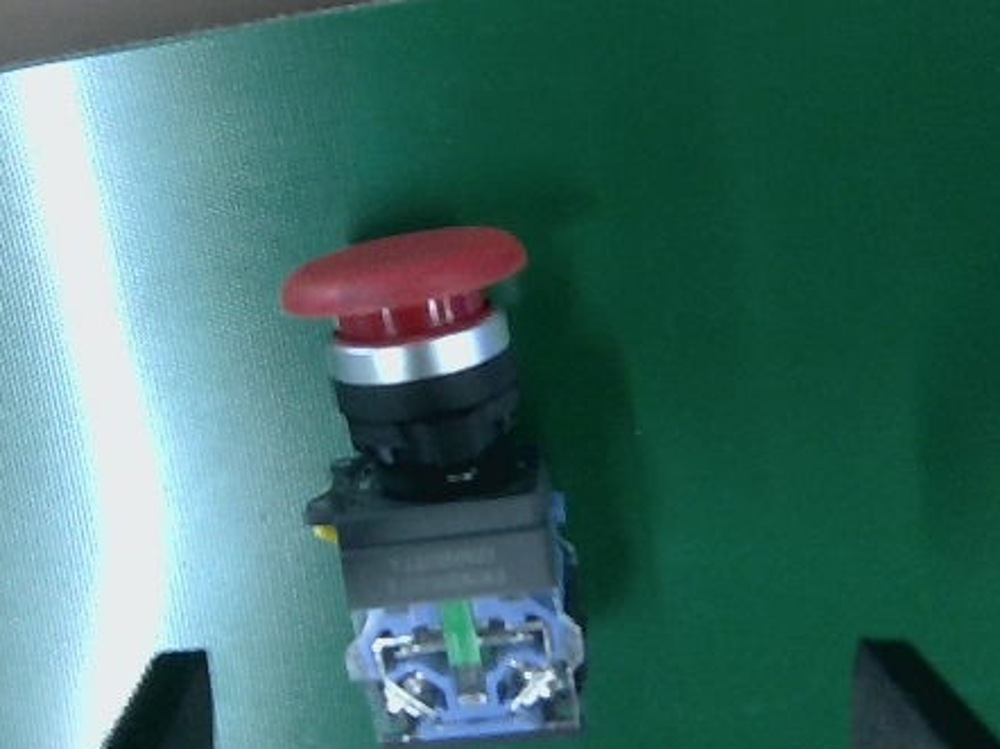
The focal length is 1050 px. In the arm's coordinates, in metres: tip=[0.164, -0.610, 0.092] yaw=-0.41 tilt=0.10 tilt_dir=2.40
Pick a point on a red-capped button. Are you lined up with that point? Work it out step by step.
Red-capped button: pixel (433, 508)
Going straight down, the gripper lands at: (527, 644)
Error right in the image ~ -0.014 m
Error up in the image ~ 0.024 m
Image right, in the arm's axes = (cos(yaw), sin(yaw)) = (cos(-0.41), sin(-0.41)) = (0.917, -0.399)
Image up, in the arm's axes = (-sin(yaw), cos(yaw)) = (0.399, 0.917)
Move = error right * image right + error up * image up = -0.014 * (0.917, -0.399) + 0.024 * (0.399, 0.917) = (-0.003, 0.028) m
Target = tip + move = (0.164, -0.610) + (-0.003, 0.028) = (0.161, -0.582) m
Distance to move = sqrt((-0.003)**2 + 0.028**2) = 0.028 m
Lined up (within 0.02 m)? 0.028 >= 0.02, so no
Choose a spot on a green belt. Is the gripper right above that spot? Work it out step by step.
Green belt: pixel (851, 197)
Going straight down, the gripper lands at: (527, 644)
Error right in the image ~ 0.056 m
Error up in the image ~ 0.071 m
Image right, in the arm's axes = (cos(yaw), sin(yaw)) = (cos(-0.41), sin(-0.41)) = (0.917, -0.399)
Image up, in the arm's axes = (-sin(yaw), cos(yaw)) = (0.399, 0.917)
Move = error right * image right + error up * image up = 0.056 * (0.917, -0.399) + 0.071 * (0.399, 0.917) = (0.080, 0.043) m
Target = tip + move = (0.164, -0.610) + (0.080, 0.043) = (0.244, -0.567) m
Distance to move = sqrt(0.080**2 + 0.043**2) = 0.091 m
Lined up (within 0.02 m)? 0.091 >= 0.02, so no
